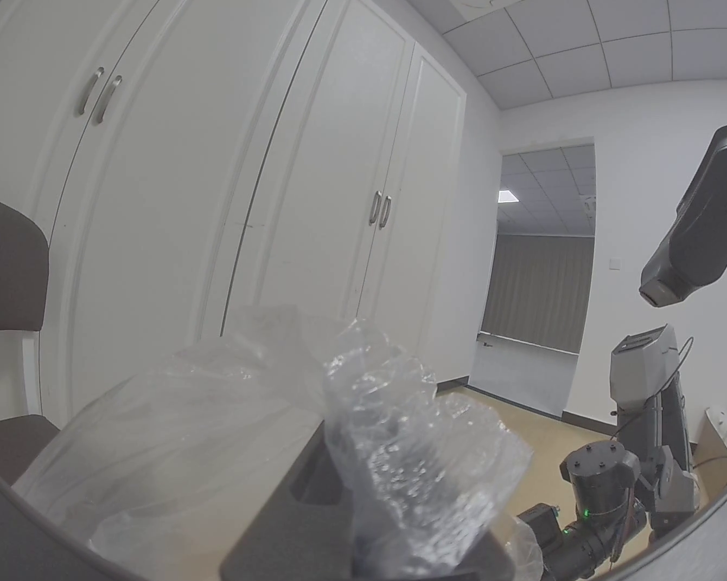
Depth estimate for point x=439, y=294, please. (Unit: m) 2.12 meters
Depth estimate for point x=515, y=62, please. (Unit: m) 1.79 meters
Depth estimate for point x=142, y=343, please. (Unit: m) 0.51 meters
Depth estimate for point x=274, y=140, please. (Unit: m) 0.61 meters
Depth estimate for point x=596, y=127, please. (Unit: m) 1.77 meters
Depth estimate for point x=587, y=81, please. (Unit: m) 1.66 meters
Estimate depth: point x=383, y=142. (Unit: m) 0.83 meters
